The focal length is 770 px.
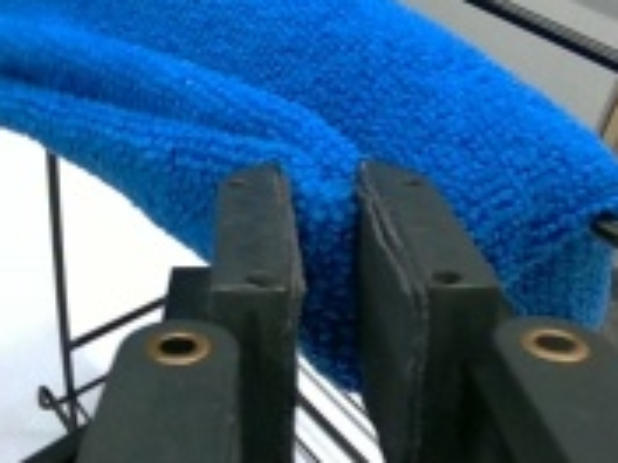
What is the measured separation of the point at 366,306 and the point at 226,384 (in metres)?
0.035

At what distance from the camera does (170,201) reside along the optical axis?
131 mm

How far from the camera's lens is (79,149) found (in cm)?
14.2

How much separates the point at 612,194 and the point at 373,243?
0.037m

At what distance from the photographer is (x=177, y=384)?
0.063 meters

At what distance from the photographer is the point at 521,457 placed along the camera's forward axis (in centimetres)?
6.3

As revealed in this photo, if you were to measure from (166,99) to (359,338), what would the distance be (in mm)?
59

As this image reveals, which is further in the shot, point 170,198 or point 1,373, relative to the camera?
point 1,373

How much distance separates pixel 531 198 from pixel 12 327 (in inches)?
14.56

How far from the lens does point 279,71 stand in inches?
5.42

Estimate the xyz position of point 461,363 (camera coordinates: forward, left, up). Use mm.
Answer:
(78, -15, -13)

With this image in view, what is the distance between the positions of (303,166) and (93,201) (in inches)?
16.35

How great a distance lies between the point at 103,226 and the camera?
0.486 m

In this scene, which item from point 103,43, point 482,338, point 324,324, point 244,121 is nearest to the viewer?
point 482,338

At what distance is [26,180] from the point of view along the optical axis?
1.668ft

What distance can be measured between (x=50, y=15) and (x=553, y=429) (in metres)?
0.143

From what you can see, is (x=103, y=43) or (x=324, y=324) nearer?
(x=324, y=324)

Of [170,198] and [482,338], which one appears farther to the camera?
[170,198]

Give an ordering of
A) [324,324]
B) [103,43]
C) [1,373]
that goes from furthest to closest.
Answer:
[1,373]
[103,43]
[324,324]

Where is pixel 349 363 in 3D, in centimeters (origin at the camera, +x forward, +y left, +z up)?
(10.5, -0.5, -1.7)

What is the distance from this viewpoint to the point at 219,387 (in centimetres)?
6.2

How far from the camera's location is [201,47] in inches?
5.90

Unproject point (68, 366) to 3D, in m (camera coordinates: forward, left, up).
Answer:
(0.336, 0.107, -0.060)
